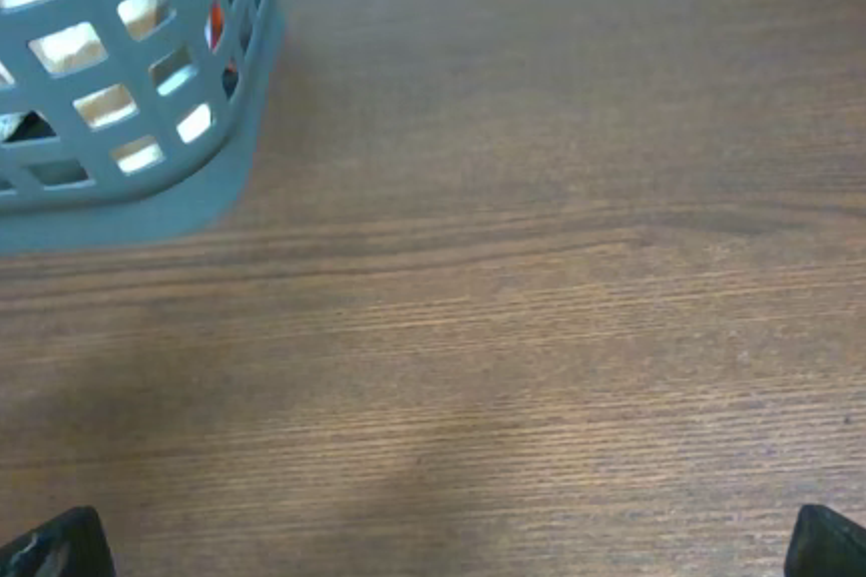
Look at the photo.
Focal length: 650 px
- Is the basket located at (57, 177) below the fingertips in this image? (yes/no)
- no
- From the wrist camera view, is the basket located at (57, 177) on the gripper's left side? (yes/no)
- yes
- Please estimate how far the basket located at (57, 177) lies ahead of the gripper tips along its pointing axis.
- 0.182 metres
